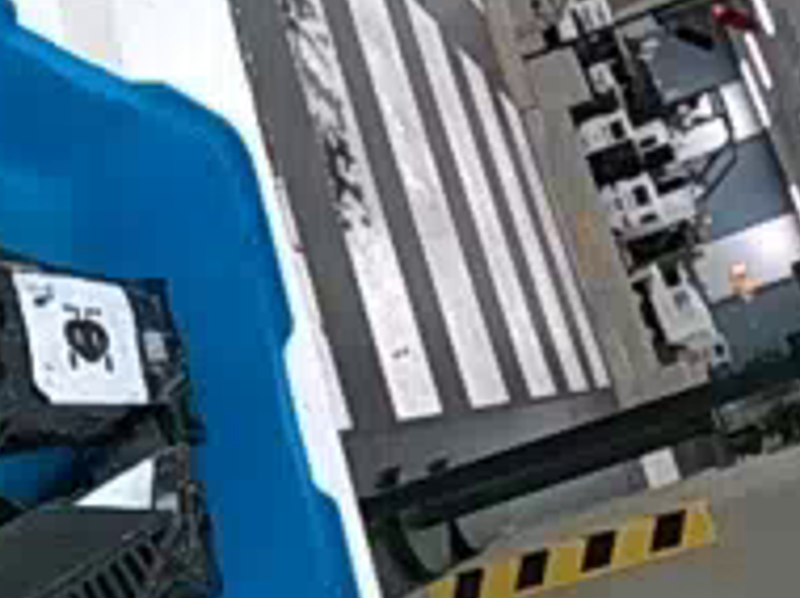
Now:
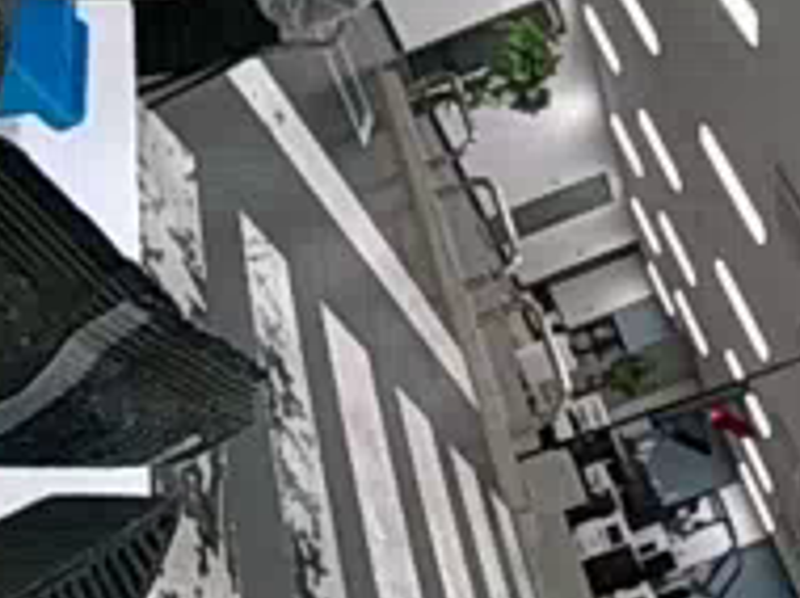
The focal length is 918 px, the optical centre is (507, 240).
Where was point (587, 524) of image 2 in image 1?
[591, 120]
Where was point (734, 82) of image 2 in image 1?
out of view
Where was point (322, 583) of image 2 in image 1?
[351, 169]
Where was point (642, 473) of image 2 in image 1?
[644, 72]
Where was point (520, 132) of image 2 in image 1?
out of view
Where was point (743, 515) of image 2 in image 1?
[741, 111]
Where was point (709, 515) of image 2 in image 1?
[708, 111]
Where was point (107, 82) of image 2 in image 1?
out of view
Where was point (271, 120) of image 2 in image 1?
out of view
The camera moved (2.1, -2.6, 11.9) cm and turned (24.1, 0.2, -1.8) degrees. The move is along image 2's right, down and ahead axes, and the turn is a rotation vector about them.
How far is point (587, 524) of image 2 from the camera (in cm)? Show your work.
In image 1: (591, 120)
Lens distortion: small
Without the rotation = (591, 120) rotated by (-24.1, -0.2, 1.8) degrees = (588, 517)
Disparity in y = 517 − 524 = -7 px, too small to triangulate
Depth ≈ 940.8 cm
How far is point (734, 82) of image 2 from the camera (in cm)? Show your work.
In image 1: out of view, so can't triangulate
Depth ≈ 622.7 cm
